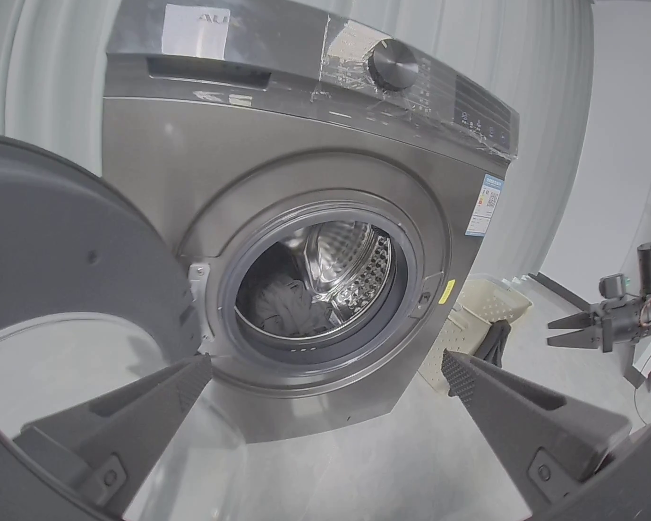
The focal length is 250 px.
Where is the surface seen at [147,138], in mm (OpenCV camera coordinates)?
(-175, -116, 188)

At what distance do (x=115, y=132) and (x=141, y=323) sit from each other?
18.5 cm

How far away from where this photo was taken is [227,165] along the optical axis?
230mm

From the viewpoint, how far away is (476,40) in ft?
2.293

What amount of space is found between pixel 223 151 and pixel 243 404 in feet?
1.454

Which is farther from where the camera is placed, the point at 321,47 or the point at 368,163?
the point at 368,163

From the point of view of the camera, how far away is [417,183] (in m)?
0.319

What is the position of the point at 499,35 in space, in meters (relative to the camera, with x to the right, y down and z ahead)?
(0.835, -1.024, 0.704)

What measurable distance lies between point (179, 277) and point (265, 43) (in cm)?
23.9

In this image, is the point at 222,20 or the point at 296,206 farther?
the point at 296,206

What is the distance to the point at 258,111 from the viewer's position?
8.29 inches

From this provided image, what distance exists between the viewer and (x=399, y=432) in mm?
646

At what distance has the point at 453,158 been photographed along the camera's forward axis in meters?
0.312

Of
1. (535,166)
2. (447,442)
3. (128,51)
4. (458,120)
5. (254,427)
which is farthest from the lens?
(535,166)

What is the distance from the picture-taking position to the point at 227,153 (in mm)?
223

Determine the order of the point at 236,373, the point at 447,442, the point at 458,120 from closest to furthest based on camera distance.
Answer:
the point at 458,120 < the point at 236,373 < the point at 447,442

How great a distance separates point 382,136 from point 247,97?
0.518 ft

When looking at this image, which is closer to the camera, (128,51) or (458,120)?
(128,51)

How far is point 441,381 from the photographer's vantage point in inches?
30.57

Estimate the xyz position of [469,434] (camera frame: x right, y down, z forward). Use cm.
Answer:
(46.4, 57.6, 64.4)

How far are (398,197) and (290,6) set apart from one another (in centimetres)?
26.6

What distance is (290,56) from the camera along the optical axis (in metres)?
0.185

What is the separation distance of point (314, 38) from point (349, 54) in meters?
0.041
